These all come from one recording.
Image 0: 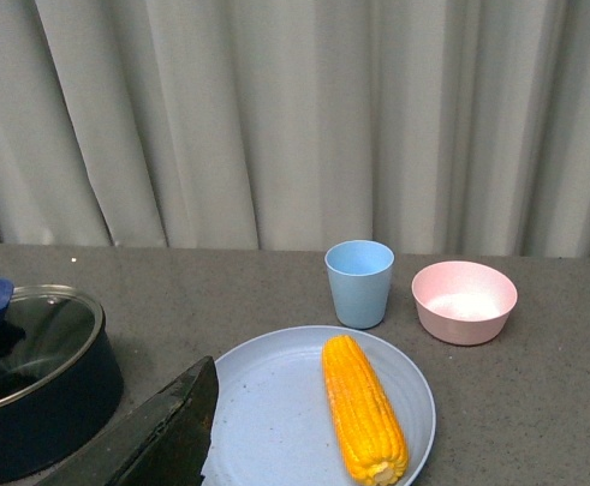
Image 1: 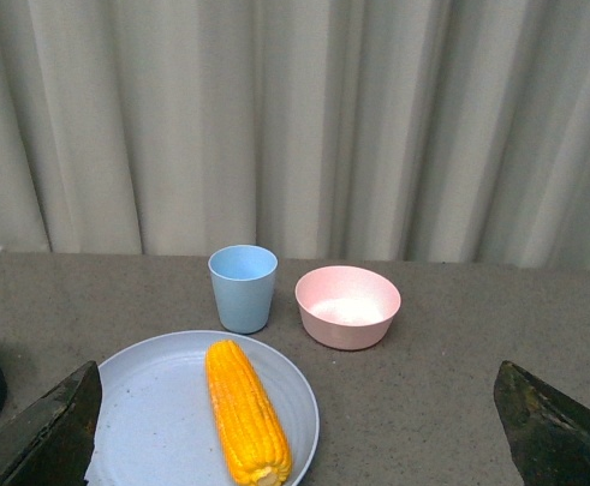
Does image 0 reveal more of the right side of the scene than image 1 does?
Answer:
no
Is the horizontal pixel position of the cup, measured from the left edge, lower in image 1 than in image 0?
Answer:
yes
